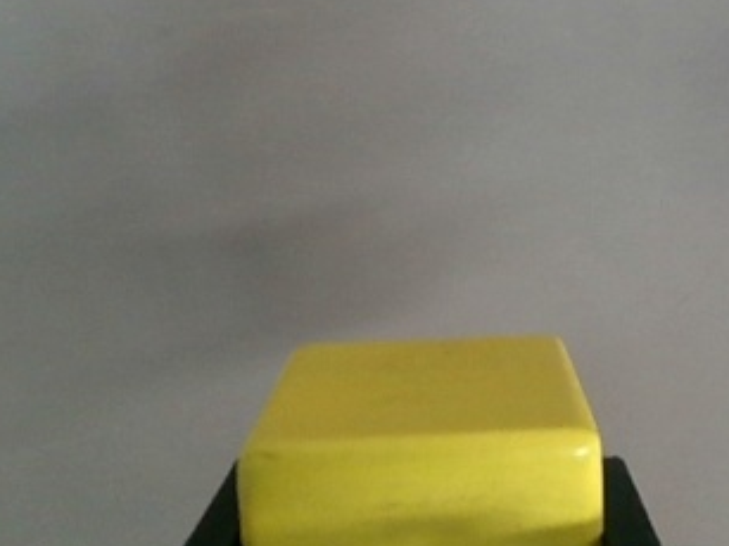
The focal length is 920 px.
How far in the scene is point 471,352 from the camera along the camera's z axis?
158mm

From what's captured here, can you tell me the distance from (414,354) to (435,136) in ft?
0.569

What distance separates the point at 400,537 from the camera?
0.128 m

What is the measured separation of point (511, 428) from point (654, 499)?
282mm

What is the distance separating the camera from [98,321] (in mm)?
352

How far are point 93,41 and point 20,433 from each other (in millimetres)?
153

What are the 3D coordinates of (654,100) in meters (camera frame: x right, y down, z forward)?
(0.103, -0.061, 0.312)

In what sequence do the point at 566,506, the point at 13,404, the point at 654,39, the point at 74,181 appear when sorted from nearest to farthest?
1. the point at 566,506
2. the point at 654,39
3. the point at 74,181
4. the point at 13,404

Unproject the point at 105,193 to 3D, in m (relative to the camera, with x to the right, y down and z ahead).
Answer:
(-0.088, -0.028, 0.332)

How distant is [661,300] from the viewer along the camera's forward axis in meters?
0.343

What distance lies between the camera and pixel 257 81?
0.314m

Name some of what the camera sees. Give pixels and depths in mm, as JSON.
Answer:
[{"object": "small bright-yellow cube", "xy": [416, 537], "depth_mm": 128}]

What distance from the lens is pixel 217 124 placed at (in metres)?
0.320

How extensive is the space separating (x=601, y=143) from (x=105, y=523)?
242 mm

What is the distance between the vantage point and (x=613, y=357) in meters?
0.354

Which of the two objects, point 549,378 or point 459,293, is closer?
point 549,378

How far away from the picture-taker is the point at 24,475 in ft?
1.244

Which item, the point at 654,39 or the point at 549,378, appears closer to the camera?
the point at 549,378
